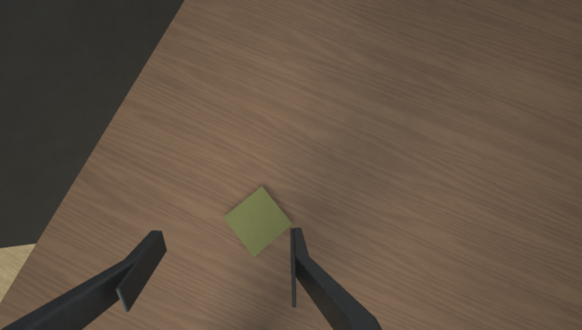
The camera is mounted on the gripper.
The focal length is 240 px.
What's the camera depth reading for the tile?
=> 36.1 cm.
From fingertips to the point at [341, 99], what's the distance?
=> 34.6 cm.
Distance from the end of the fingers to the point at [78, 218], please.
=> 38.5 cm.
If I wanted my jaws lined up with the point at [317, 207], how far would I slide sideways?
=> Right: 7.8 cm.
